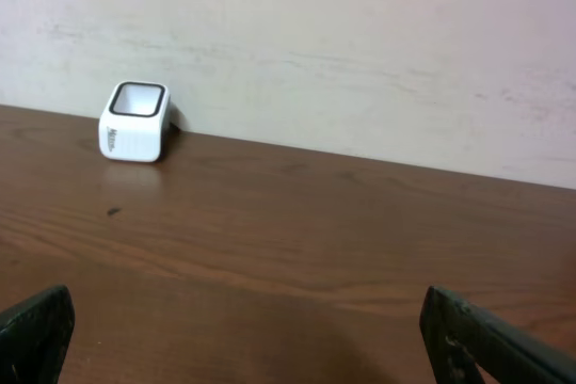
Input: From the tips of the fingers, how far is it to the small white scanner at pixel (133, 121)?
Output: 0.437m
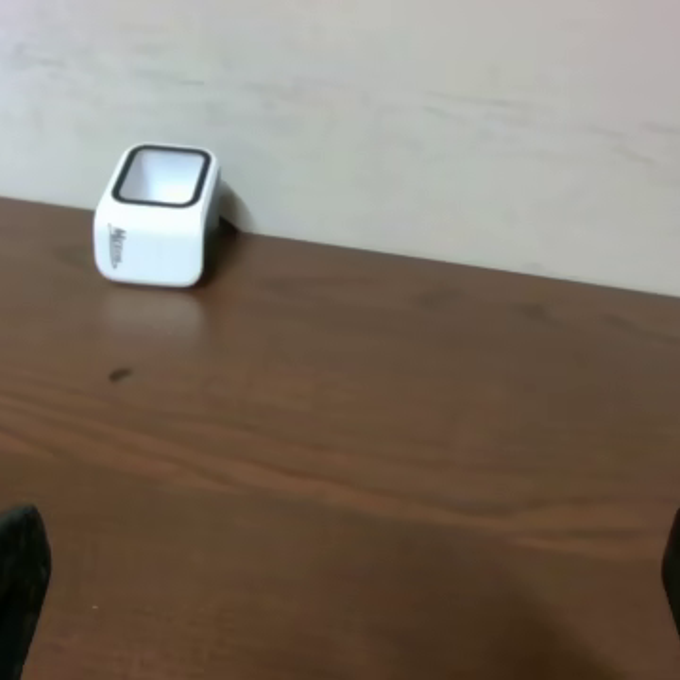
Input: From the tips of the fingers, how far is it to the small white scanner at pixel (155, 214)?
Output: 0.437m
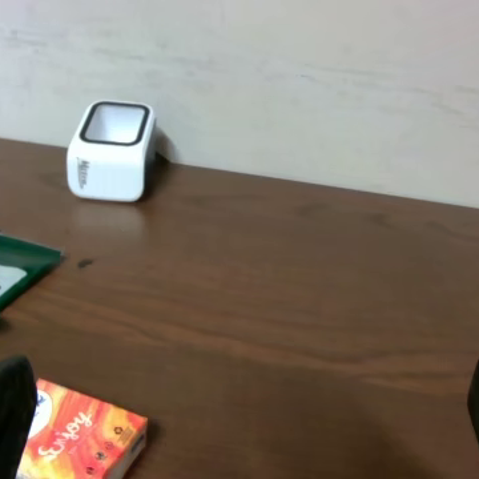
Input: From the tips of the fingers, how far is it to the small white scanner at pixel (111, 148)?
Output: 0.438m
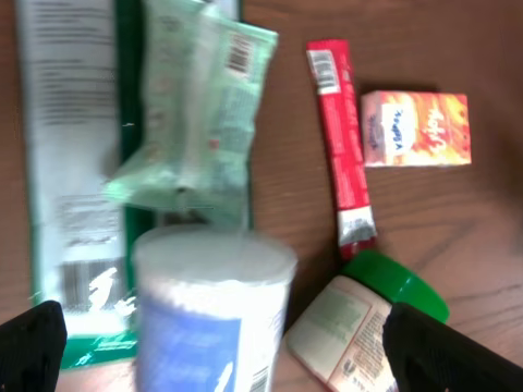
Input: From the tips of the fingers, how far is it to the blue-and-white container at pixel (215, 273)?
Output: 0.055m
